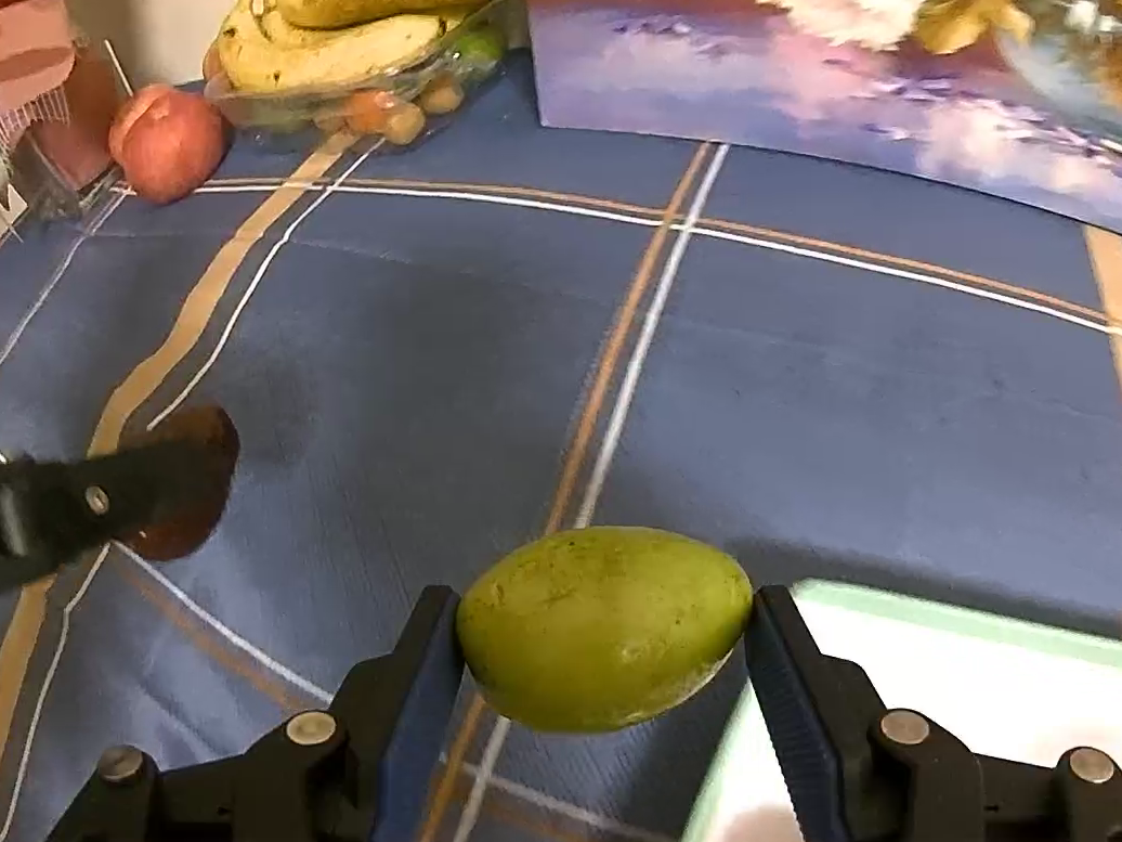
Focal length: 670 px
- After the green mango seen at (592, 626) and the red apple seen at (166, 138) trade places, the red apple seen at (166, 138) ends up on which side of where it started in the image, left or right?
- Right.
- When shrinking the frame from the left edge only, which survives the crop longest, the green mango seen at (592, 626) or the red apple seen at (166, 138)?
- The green mango.
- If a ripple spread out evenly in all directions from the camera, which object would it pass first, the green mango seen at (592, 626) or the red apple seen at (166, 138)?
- The green mango.
